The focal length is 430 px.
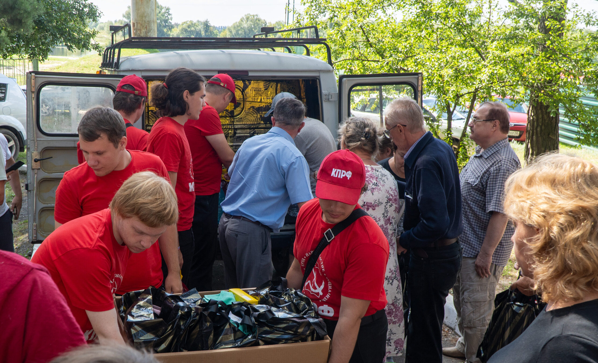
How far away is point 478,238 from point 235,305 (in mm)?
2032

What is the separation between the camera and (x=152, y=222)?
170 cm

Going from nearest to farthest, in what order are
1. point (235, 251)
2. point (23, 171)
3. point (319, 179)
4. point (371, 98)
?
point (319, 179) → point (235, 251) → point (371, 98) → point (23, 171)

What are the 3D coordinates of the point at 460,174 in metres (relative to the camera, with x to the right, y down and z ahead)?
(1.25, -0.05, 3.34)

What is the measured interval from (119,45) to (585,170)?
4259mm

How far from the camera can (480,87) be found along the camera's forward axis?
562cm

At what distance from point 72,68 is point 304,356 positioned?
69.3 feet

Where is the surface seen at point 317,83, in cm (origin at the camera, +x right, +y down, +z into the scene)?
(20, -104, 454)

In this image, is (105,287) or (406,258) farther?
(406,258)

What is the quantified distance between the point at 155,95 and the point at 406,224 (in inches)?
78.9

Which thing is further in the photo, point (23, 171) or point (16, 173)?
point (23, 171)

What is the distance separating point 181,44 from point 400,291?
353 centimetres

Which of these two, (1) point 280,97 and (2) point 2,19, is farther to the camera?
(2) point 2,19

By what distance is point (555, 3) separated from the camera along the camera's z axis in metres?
6.06

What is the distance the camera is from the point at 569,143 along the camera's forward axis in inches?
559

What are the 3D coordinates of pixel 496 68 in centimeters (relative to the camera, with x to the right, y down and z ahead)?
(252, -144, 548)

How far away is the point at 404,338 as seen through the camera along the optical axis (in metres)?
2.97

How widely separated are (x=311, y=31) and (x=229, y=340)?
10.1 meters

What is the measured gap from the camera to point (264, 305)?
6.48ft

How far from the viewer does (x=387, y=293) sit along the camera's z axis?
9.39ft

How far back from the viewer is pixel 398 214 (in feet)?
9.46

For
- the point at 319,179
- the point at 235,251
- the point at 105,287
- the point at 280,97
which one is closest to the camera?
the point at 105,287

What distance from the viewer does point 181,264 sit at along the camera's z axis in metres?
3.06
